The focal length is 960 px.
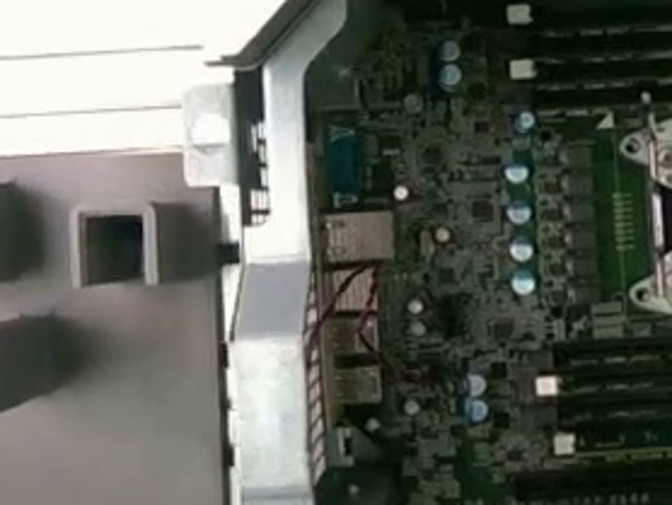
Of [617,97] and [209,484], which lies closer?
[617,97]

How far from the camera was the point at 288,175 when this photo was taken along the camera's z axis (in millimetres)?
230

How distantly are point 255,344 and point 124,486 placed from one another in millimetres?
202

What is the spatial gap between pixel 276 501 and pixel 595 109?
20.2 cm

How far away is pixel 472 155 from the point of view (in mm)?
357

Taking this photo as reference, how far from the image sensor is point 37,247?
39.7 cm

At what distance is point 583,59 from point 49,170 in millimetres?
213

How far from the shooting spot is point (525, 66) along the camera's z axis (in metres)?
0.336

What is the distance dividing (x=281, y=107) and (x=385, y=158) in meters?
0.136

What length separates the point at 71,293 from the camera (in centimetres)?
39.5

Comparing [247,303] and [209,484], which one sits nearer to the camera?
[247,303]

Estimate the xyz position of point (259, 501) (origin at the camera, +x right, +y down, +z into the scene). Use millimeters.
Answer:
(-16, 54, 219)

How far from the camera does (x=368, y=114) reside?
362 millimetres

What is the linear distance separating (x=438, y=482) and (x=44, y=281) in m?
0.172

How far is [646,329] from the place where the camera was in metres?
0.351

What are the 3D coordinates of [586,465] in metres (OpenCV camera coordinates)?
(0.093, 0.080, 0.355)

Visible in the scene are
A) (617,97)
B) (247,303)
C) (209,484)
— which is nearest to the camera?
(247,303)

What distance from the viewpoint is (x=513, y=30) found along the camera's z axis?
1.124ft

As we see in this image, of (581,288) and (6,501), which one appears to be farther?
(6,501)

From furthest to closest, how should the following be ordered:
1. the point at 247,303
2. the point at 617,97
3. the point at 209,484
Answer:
the point at 209,484 → the point at 617,97 → the point at 247,303

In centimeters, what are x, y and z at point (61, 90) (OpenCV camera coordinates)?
(-10.8, -6.5, 39.8)

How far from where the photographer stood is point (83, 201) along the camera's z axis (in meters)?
0.394
